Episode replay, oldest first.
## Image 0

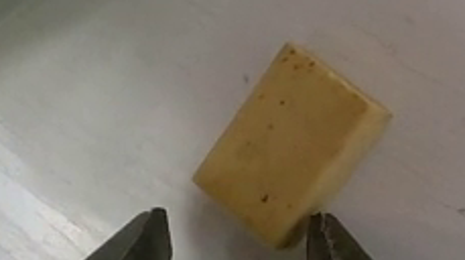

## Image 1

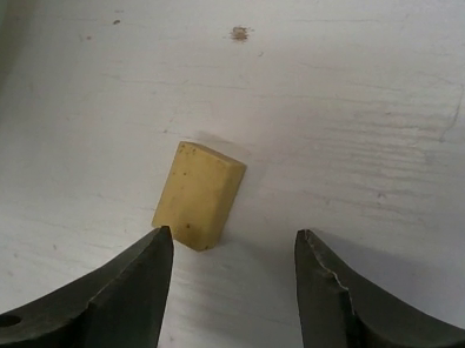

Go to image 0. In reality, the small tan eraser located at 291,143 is 2.4 cm wide.
